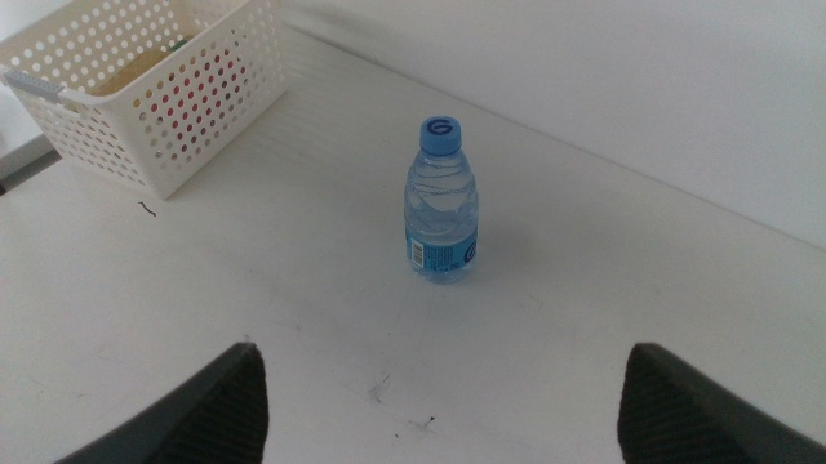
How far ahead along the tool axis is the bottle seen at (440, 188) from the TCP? 0.339 m
